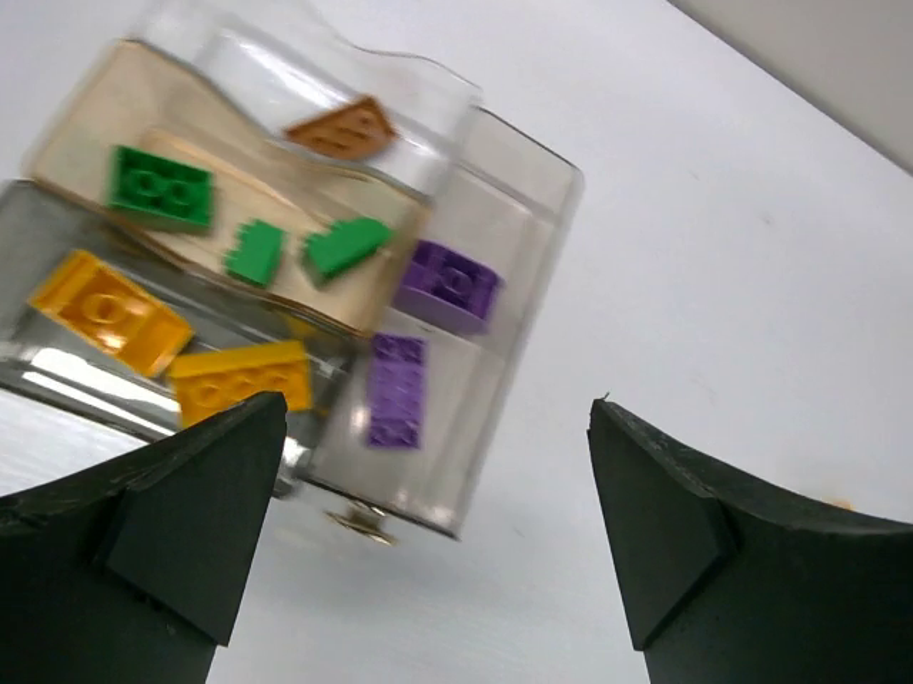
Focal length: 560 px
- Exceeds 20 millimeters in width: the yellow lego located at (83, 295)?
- Yes
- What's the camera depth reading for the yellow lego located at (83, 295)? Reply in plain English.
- About 249 millimeters.
